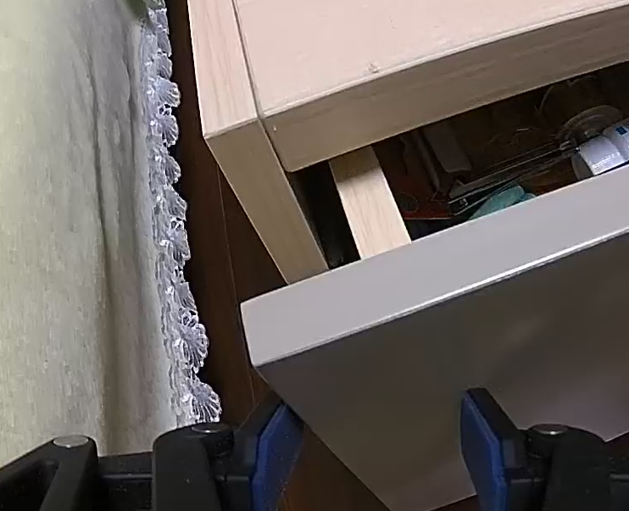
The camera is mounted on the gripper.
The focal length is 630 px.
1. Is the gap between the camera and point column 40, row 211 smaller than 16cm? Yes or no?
no
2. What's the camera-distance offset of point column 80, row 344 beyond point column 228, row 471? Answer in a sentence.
I'd say 27.1cm.
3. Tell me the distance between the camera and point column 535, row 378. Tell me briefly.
Looks like 14.7cm.
